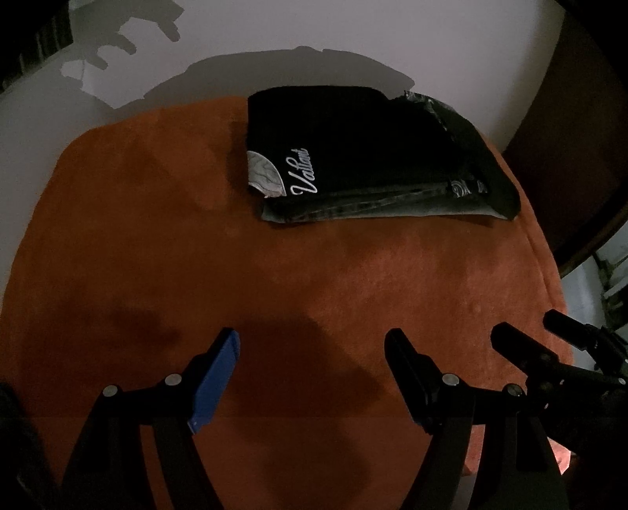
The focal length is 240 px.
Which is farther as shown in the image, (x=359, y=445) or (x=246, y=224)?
(x=246, y=224)

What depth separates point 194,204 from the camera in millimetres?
382

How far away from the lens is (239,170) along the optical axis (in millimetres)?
422

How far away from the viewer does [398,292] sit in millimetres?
334

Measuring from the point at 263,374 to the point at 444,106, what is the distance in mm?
681

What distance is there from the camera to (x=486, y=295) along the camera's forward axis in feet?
1.10

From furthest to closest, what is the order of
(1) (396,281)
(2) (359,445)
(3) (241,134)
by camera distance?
(3) (241,134) → (1) (396,281) → (2) (359,445)

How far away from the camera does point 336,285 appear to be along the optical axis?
333 millimetres

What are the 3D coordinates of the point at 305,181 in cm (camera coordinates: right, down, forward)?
(-0.7, -11.5, 32.0)

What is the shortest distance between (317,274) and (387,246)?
0.397ft

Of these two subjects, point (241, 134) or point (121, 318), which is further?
point (241, 134)

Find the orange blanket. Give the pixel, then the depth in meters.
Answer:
(274,274), 0.335 meters

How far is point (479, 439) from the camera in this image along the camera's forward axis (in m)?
0.23

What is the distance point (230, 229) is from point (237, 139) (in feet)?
0.80

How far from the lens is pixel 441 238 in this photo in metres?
0.38

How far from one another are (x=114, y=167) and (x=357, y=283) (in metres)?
0.63

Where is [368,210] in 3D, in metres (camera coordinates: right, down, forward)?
(0.091, -0.086, 0.370)

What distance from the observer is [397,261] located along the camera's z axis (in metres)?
0.35
